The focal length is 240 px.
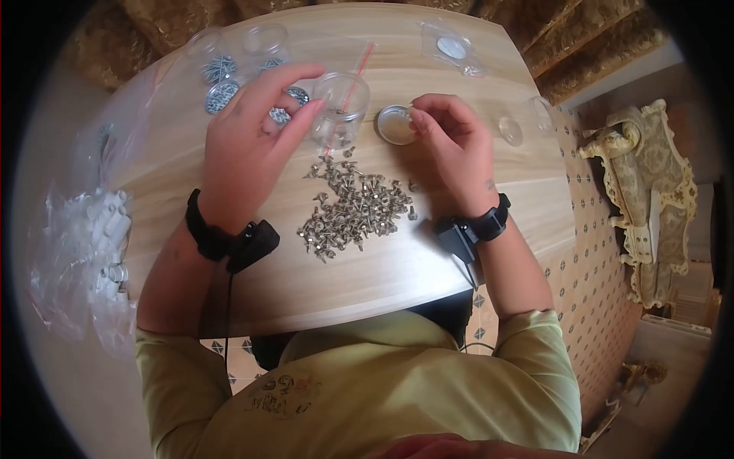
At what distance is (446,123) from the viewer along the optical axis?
0.26m

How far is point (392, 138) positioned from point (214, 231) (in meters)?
0.26

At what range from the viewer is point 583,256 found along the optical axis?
1.23 meters

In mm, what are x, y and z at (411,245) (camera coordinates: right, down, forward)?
(59, 14, 325)

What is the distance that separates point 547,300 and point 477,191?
0.762ft

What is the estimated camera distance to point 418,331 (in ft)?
1.17

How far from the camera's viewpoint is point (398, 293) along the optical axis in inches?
12.89

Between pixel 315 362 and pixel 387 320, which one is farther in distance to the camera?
pixel 387 320

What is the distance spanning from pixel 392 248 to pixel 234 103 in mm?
258

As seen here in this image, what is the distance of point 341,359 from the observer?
0.896 feet

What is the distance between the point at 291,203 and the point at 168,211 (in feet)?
0.72

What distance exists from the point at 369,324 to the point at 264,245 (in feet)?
0.69

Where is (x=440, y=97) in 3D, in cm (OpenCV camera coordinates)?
(7.7, -14.9, 21.4)

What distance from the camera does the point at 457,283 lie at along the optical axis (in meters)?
0.34

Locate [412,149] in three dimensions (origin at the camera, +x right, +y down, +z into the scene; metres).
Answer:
(0.063, -0.126, 0.326)

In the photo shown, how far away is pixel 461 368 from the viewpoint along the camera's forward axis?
0.779 feet

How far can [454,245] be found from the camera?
291 millimetres

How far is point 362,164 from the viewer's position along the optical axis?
1.032 feet

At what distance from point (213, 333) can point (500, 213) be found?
42.7 centimetres
